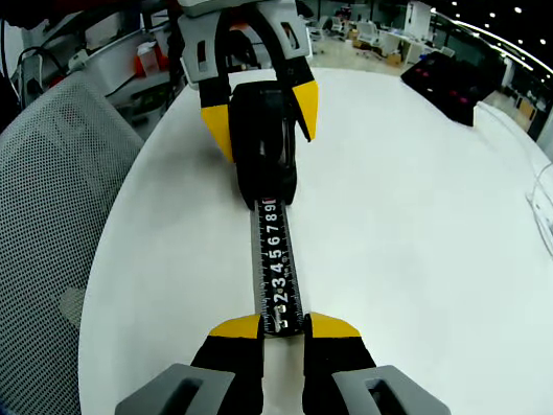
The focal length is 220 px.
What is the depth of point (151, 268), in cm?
14.6
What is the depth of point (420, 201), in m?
0.188
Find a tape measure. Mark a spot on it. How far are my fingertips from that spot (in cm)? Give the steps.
Where the fingertips would meet: pixel (291, 306), depth ≈ 12.5 cm
Tape measure: pixel (278, 284), depth ≈ 12.9 cm
Ahead = object depth - fingertip depth = 12.9 - 12.5 = 0.4 cm
Right of the fingertips ≈ -0.8 cm
Down from the fingertips ≈ -1.3 cm
Straight-line distance = √(ahead² + right² + down²) = √(0.4² + (-0.8)² + (-1.3)²) = 1.6 cm
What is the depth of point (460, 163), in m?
0.230
